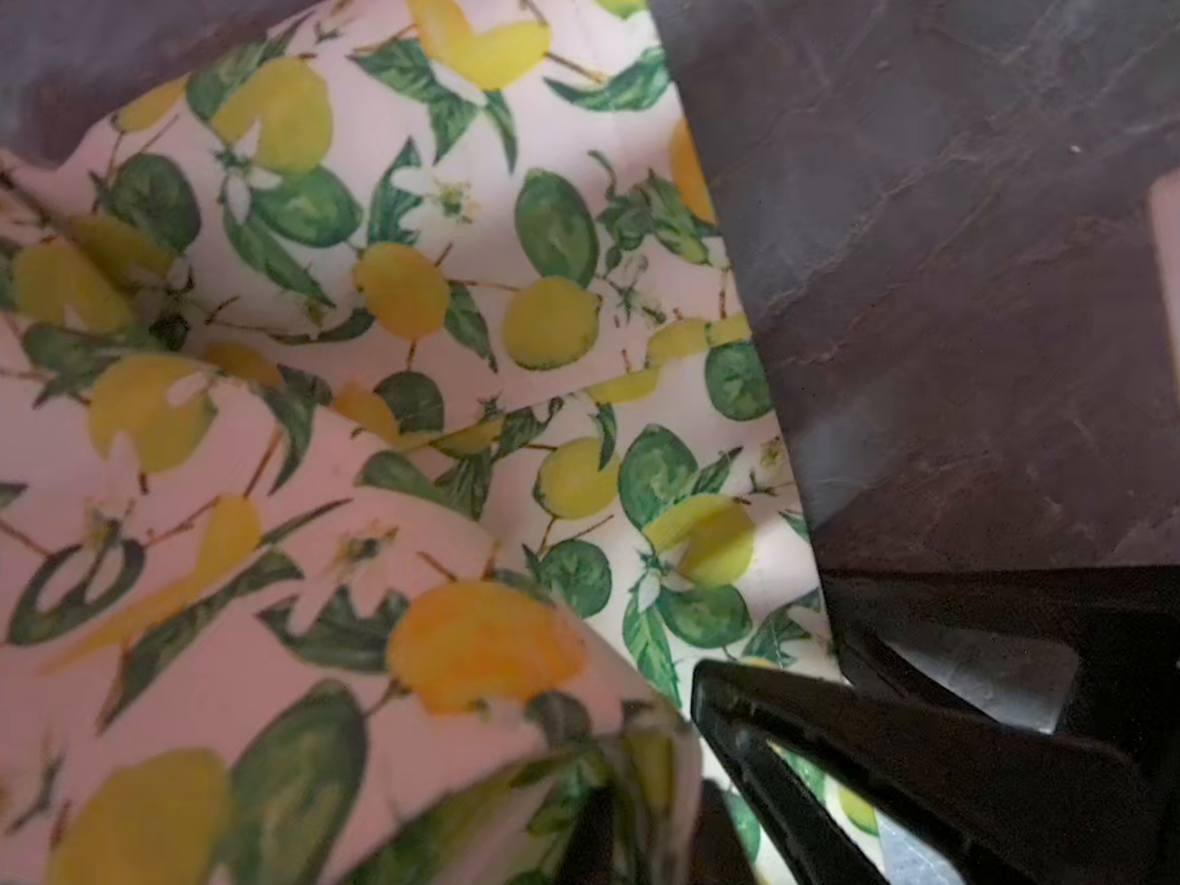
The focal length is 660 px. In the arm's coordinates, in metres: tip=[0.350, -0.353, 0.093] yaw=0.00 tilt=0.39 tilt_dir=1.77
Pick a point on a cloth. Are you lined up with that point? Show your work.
Cloth: at (411, 357)
Going straight down, the gripper lands at: (647, 825)
Error right in the image ≈ -0.062 m
Error up in the image ≈ 0.066 m
Image right, in the arm's axes = (cos(yaw), sin(yaw)) = (cos(0.00), sin(0.00)) = (1.000, 0.000)
Image up, in the arm's axes = (-sin(yaw), cos(yaw)) = (0.000, 1.000)
Move = error right * image right + error up * image up = -0.062 * (1.000, 0.000) + 0.066 * (0.000, 1.000) = (-0.062, 0.066) m
Target = tip + move = (0.350, -0.353) + (-0.062, 0.066) = (0.288, -0.287) m
Length of the move = sqrt((-0.062)^2 + 0.066^2) = 0.091 m
Lined up (within 0.02 m)? 0.091 >= 0.02, so no
